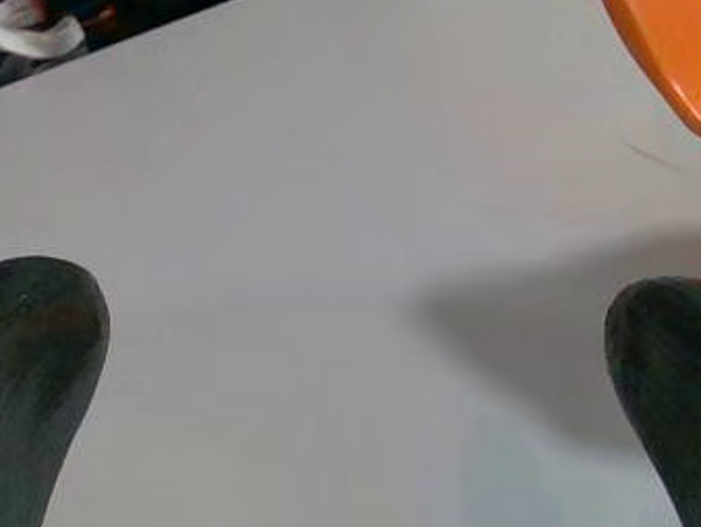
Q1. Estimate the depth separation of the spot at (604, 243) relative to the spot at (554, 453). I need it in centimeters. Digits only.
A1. 7.5

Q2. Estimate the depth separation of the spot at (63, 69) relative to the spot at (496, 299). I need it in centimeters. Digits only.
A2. 34.3

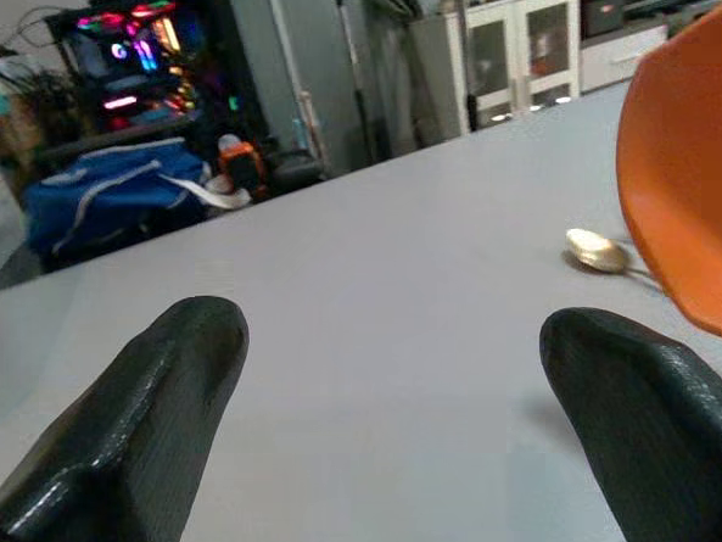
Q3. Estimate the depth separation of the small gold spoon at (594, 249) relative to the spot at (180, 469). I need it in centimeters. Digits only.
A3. 34.8

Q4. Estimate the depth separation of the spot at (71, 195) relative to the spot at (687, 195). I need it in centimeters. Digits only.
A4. 55.1

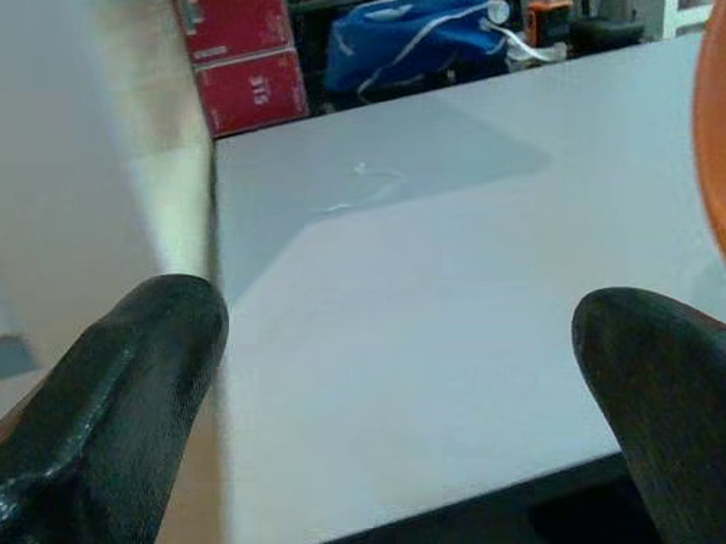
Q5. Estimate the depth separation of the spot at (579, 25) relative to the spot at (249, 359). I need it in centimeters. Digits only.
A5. 65.8

